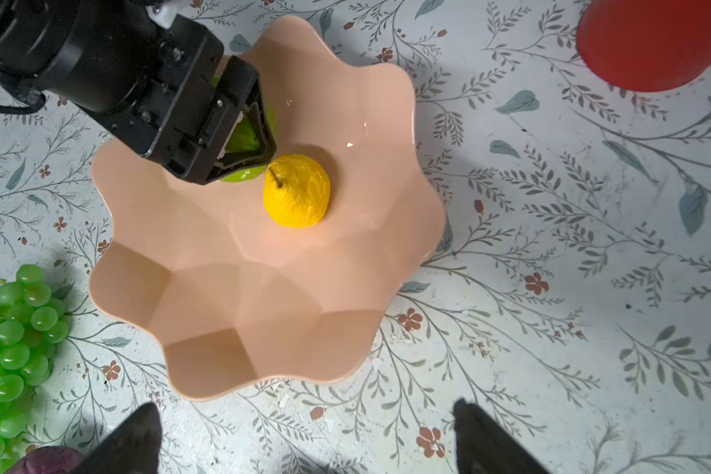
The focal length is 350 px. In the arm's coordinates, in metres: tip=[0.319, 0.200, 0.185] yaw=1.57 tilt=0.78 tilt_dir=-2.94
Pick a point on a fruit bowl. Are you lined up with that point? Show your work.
Fruit bowl: pixel (257, 300)
Going straight down, the gripper lands at: (344, 380)
Offset right in the image ≈ -0.071 m
Offset up in the image ≈ 0.047 m
Image right, in the arm's axes = (cos(yaw), sin(yaw)) = (cos(1.57), sin(1.57)) = (0.001, 1.000)
Image up, in the arm's axes = (-sin(yaw), cos(yaw)) = (-1.000, 0.001)
Move = offset right × image right + offset up × image up = -0.071 × (0.001, 1.000) + 0.047 × (-1.000, 0.001) = (-0.047, -0.071) m
Goal = tip + move = (0.319, 0.200) + (-0.047, -0.071) = (0.272, 0.129) m
Length of the move = √((-0.047)² + (-0.071)²) = 0.085 m
Lined up (within 0.02 m)? 0.085 ≥ 0.02, so no
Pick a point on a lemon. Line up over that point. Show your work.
Lemon: pixel (298, 184)
Going straight down, the gripper lands at: (344, 380)
Offset right in the image ≈ -0.031 m
Offset up in the image ≈ 0.121 m
Image right, in the arm's axes = (cos(yaw), sin(yaw)) = (cos(1.57), sin(1.57)) = (0.001, 1.000)
Image up, in the arm's axes = (-sin(yaw), cos(yaw)) = (-1.000, 0.001)
Move = offset right × image right + offset up × image up = -0.031 × (0.001, 1.000) + 0.121 × (-1.000, 0.001) = (-0.121, -0.031) m
Goal = tip + move = (0.319, 0.200) + (-0.121, -0.031) = (0.198, 0.169) m
Length of the move = √((-0.121)² + (-0.031)²) = 0.125 m
Lined up before moving (within 0.02 m)? 0.125 ≥ 0.02, so no
